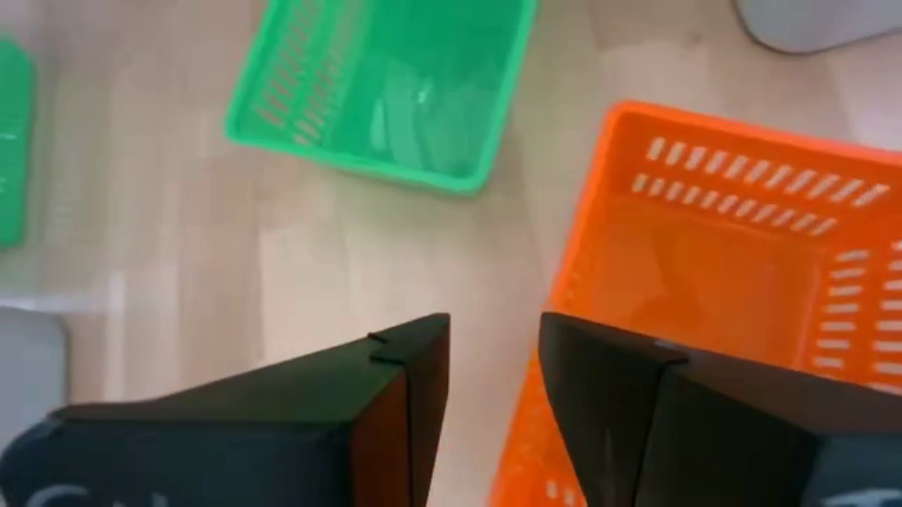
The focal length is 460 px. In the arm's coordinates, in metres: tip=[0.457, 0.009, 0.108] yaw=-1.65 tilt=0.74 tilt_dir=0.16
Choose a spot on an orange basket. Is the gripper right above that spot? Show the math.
Orange basket: at (733, 268)
Going straight down, the gripper lands at: (528, 380)
Offset right in the image ≈ 0.089 m
Offset up in the image ≈ 0.043 m
Image right, in the arm's axes = (cos(yaw), sin(yaw)) = (cos(-1.65), sin(-1.65)) = (-0.079, -0.997)
Image up, in the arm's axes = (-sin(yaw), cos(yaw)) = (0.997, -0.079)
Move = offset right × image right + offset up × image up = 0.089 × (-0.079, -0.997) + 0.043 × (0.997, -0.079) = (0.036, -0.092) m
New position = tip + move = (0.457, 0.009) + (0.036, -0.092) = (0.493, -0.083) m
Length of the move = √(0.036² + (-0.092)²) = 0.099 m
Lined up (within 0.02 m)? 0.099 ≥ 0.02, so no
